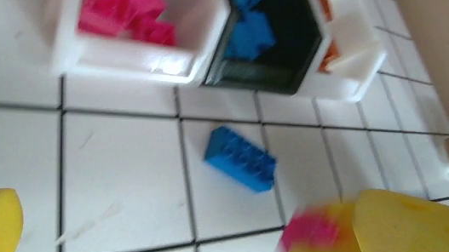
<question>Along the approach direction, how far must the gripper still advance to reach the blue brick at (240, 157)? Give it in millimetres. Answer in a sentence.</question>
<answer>The forward offset of the blue brick at (240, 157) from the gripper's fingertips along the approach axis is 158 mm.</answer>
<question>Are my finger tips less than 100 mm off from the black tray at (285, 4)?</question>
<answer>No.</answer>
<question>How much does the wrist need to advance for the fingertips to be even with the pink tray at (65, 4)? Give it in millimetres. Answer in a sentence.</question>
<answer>The along-axis distance from the fingertips to the pink tray at (65, 4) works out to 136 mm.</answer>
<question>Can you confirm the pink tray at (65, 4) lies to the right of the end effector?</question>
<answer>No.</answer>
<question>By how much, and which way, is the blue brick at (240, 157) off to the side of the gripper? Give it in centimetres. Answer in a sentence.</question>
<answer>Relative to the jaws, the side-to-side position of the blue brick at (240, 157) is 5 cm to the right.</answer>
